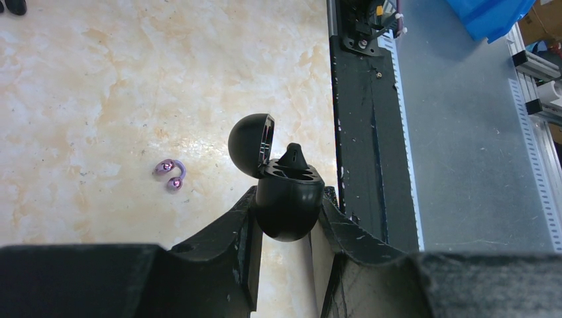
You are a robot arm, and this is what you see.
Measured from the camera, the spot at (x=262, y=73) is 14 in away.
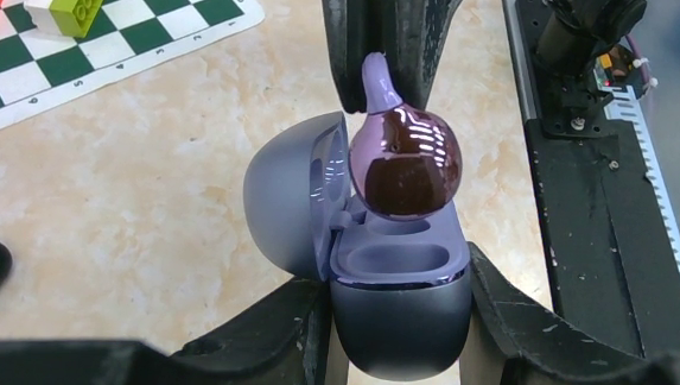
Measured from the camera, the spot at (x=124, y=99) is 19 in away.
